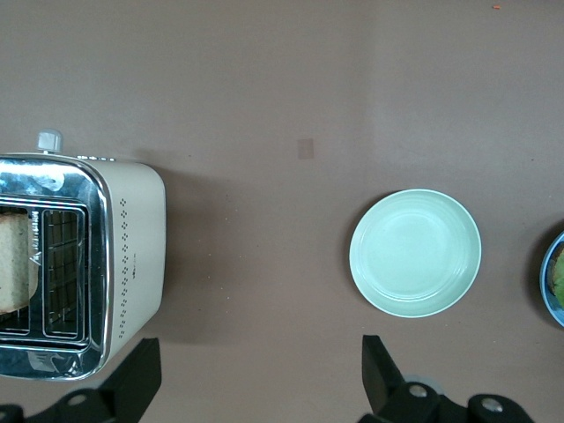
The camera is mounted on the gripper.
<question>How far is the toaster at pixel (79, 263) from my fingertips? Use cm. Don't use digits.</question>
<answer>twenty-eight centimetres</answer>
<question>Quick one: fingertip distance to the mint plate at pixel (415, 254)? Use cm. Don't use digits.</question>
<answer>forty-two centimetres</answer>
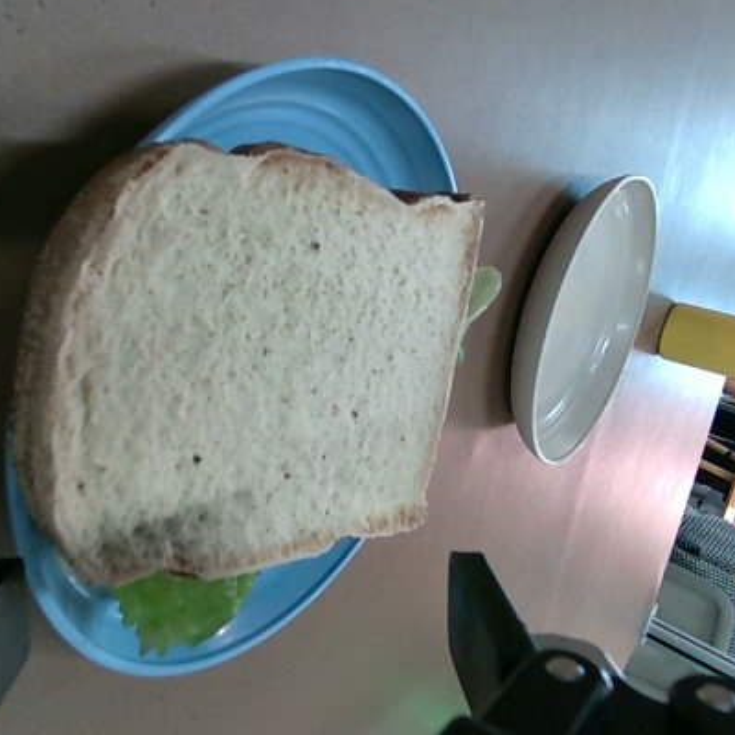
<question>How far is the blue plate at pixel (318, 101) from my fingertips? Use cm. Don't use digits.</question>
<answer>fourteen centimetres</answer>
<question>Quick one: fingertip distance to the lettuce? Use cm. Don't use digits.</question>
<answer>three centimetres</answer>
